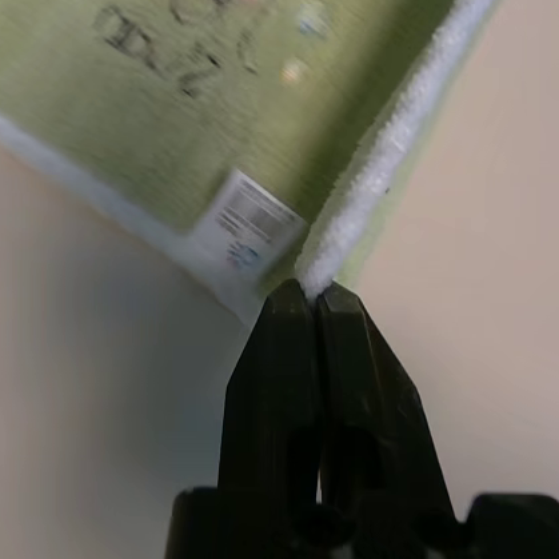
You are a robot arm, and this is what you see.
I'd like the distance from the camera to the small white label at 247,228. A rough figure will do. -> 16 cm
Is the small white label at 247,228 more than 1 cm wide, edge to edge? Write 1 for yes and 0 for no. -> 1
